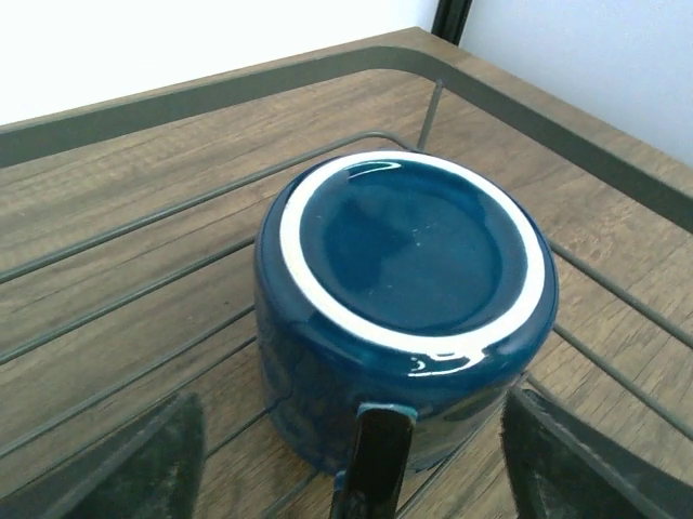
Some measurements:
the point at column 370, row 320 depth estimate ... 9 centimeters
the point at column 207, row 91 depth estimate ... 14 centimeters
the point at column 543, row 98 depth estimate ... 43 centimeters
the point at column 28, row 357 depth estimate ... 19 centimeters
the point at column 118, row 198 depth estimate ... 26 centimeters
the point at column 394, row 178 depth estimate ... 13 centimeters
